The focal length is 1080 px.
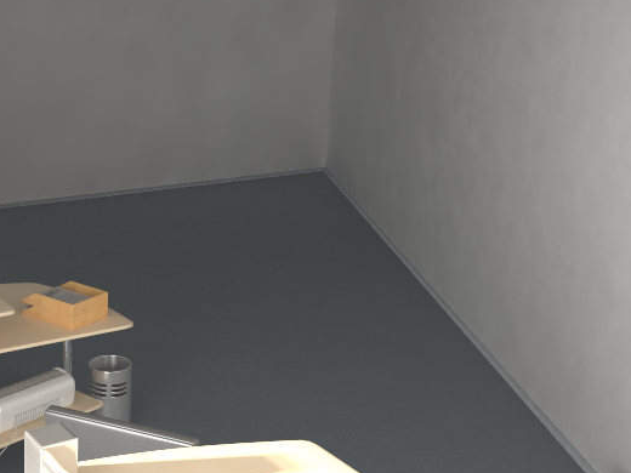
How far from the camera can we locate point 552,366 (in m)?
5.72

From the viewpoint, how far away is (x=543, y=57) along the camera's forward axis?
5778 millimetres

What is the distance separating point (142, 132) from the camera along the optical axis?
32.0 ft

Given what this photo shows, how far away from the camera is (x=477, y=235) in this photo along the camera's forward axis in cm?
679

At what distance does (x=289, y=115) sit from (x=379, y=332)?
4.34 meters

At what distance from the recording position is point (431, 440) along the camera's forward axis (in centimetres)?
549

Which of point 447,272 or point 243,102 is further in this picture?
point 243,102

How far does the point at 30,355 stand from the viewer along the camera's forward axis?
20.1 feet

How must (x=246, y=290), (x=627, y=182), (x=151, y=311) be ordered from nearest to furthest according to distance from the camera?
(x=627, y=182)
(x=151, y=311)
(x=246, y=290)

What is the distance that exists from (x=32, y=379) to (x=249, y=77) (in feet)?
19.5

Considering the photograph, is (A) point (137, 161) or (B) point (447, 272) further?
(A) point (137, 161)

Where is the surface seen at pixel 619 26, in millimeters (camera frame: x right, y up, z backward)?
(1380, 960, -4945)

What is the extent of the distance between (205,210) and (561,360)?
4464 millimetres

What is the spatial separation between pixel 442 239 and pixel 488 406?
178cm

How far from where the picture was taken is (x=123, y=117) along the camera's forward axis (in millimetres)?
9582

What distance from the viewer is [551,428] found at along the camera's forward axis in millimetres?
5685

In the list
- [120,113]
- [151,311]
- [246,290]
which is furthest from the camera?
[120,113]

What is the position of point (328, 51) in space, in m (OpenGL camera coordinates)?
(0.13, 1.88, -10.84)

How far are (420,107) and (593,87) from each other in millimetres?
2799

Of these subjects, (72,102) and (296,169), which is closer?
(72,102)

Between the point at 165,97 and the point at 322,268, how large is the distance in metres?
2.74

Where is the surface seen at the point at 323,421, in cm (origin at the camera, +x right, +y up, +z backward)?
(4, -94, -561)

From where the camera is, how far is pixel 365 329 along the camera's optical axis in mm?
6902
